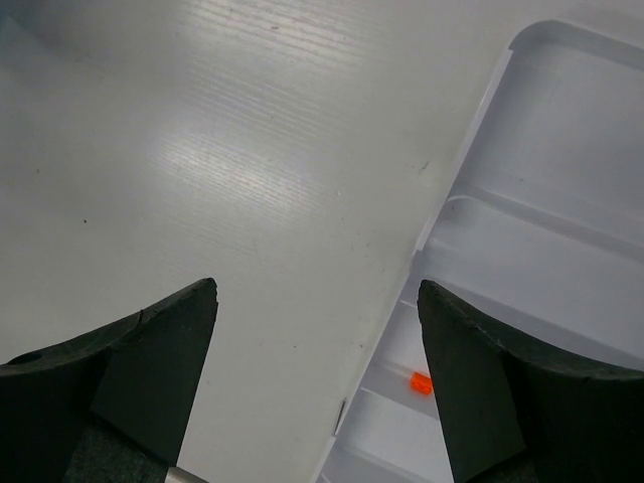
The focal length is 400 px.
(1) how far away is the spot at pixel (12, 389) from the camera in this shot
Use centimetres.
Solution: 5.5 centimetres
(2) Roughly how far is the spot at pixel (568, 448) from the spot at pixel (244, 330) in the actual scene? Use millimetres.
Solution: 312 millimetres
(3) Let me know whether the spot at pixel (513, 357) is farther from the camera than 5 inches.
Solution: No
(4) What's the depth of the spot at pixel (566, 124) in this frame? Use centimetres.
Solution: 23.1 centimetres
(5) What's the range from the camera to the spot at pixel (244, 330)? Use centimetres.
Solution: 34.6 centimetres
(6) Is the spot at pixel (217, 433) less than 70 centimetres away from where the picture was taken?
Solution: Yes
